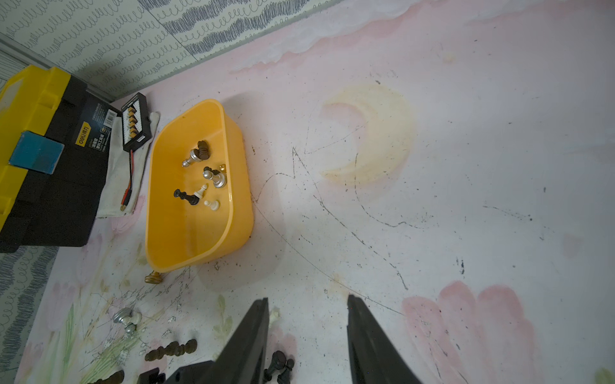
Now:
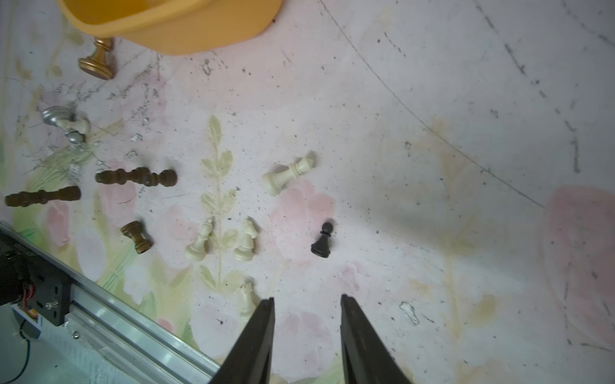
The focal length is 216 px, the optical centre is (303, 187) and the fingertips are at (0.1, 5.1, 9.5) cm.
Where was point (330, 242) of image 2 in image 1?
[292, 375]
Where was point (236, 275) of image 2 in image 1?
out of view
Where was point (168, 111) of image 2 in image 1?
[193, 297]
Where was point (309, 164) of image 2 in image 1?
[275, 316]
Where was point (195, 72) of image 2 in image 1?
[210, 269]
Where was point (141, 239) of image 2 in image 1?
out of view
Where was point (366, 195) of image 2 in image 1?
[312, 329]
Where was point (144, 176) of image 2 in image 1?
[176, 349]
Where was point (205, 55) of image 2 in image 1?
[216, 259]
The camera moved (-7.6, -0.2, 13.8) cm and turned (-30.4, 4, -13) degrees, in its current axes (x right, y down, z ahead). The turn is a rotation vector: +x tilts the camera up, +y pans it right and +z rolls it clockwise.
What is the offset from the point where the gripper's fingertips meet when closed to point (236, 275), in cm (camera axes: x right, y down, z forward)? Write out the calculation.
Same point in image 1: out of view, so can't triangulate
Estimated depth ≈ 20.6 cm
Right of the camera ≈ -6.4 cm
Down from the camera ≈ 7.8 cm
From the fingertips = (right, down, depth) − fingertips = (-6.4, 7.8, 20.6) − (0.1, 5.1, 9.5) = (-6.5, 2.7, 11.1) cm
Between the fingers? no
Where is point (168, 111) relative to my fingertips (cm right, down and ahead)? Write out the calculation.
Same point in image 1: (193, 297)
Lens distortion: small, but non-square pixels can throw off triangulation
Estimated depth ≈ 21.1 cm
Right of the camera ≈ -13.3 cm
Down from the camera ≈ -7.0 cm
From the fingertips = (right, down, depth) − fingertips = (-13.3, -7.0, 21.1) − (0.1, 5.1, 9.5) = (-13.4, -12.1, 11.6) cm
Between the fingers? no
